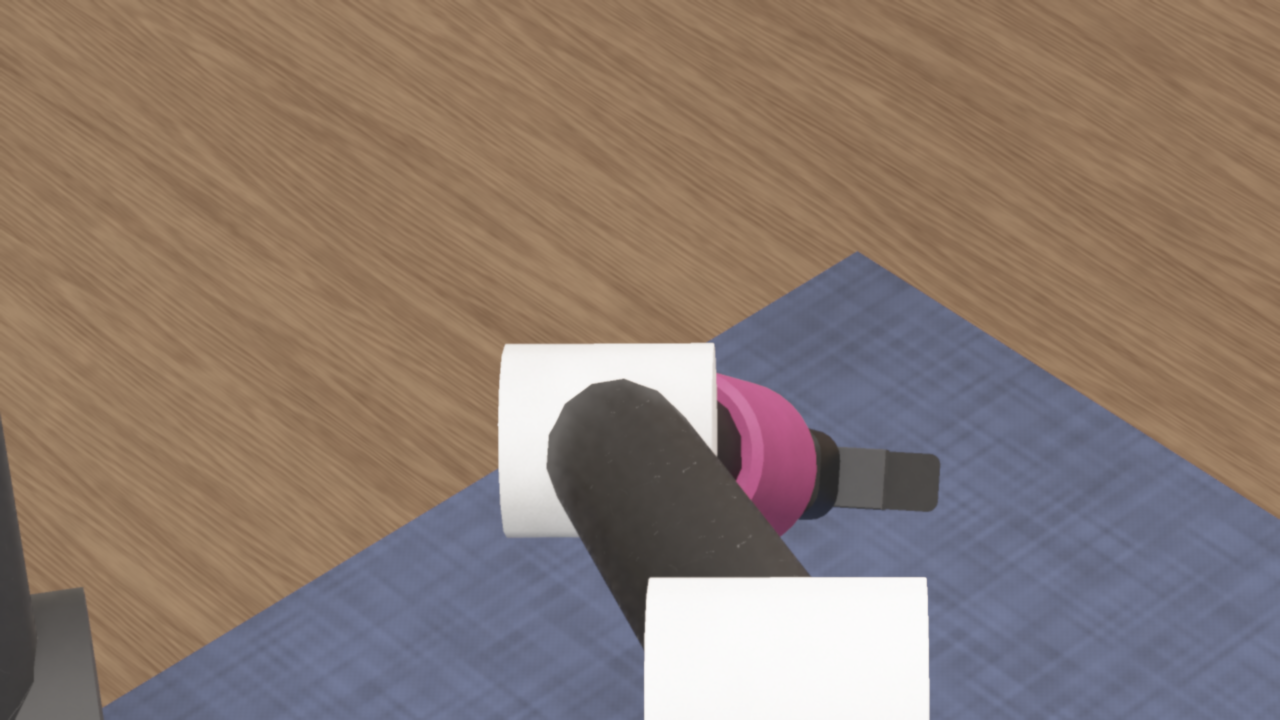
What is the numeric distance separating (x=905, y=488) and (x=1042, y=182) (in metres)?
1.893

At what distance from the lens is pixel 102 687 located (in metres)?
3.029

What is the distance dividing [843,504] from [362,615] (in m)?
0.251

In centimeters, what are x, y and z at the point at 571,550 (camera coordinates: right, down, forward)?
(-2.7, 7.4, 174.6)

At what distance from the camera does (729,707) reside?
3.367 ft

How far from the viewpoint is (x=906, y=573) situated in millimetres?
1730

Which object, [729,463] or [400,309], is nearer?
[729,463]

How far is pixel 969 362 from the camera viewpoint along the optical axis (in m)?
1.825

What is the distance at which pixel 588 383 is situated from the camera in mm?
1371

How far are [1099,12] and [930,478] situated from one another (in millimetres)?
2083

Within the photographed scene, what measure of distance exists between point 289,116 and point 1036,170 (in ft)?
1.913

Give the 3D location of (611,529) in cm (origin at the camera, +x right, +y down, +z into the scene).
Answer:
(-0.8, 4.6, 121.7)

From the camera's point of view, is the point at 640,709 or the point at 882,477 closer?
the point at 882,477

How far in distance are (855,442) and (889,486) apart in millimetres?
239

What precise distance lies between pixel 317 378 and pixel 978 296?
0.489 m

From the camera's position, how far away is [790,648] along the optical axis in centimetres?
103.0

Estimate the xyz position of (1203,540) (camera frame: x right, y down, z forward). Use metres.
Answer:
(0.217, 0.070, 1.739)

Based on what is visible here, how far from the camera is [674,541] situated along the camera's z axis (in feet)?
3.778

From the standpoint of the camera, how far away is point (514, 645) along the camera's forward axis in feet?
5.598

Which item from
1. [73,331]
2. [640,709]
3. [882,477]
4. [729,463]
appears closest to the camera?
[729,463]

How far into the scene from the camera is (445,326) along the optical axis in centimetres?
331.2

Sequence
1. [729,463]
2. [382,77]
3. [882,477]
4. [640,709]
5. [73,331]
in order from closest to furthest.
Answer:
[729,463], [882,477], [640,709], [73,331], [382,77]
